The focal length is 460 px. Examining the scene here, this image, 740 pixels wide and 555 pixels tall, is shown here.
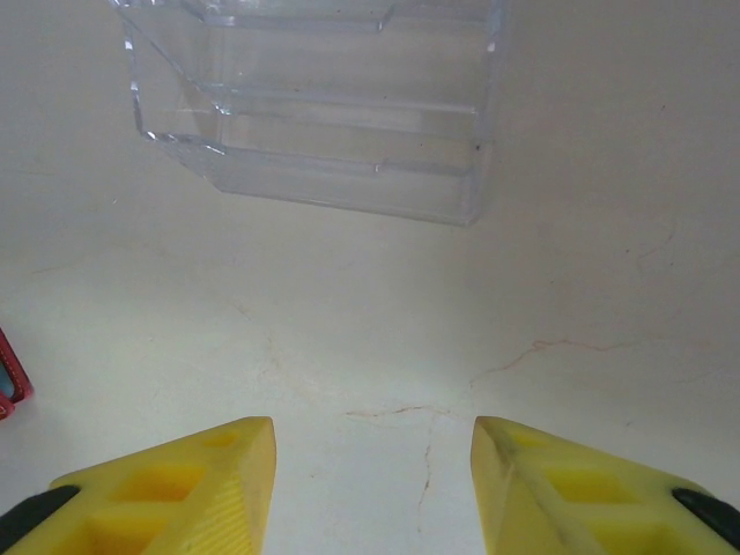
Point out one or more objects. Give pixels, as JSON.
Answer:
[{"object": "clear plastic box", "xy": [335, 127]}]

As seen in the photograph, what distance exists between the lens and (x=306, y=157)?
0.17m

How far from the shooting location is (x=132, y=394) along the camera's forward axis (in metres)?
0.22

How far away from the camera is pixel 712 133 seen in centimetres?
13.6

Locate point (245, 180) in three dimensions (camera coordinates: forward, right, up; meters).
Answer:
(0.180, -0.048, 0.038)

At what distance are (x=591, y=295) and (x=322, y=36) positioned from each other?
13.1 centimetres

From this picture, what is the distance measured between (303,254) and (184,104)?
7.7 cm

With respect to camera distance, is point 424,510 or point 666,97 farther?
point 424,510

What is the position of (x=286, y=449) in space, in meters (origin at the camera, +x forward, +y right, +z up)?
(0.202, -0.036, -0.077)

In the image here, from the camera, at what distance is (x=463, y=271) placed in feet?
0.54

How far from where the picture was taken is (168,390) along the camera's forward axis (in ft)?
0.70

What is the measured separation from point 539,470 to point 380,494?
0.468 feet

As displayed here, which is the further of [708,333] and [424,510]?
[424,510]

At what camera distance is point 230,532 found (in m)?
0.07

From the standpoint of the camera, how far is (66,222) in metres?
0.21

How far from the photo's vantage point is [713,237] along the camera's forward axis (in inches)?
5.58

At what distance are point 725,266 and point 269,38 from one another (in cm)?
17.3

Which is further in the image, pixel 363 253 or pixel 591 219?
pixel 363 253
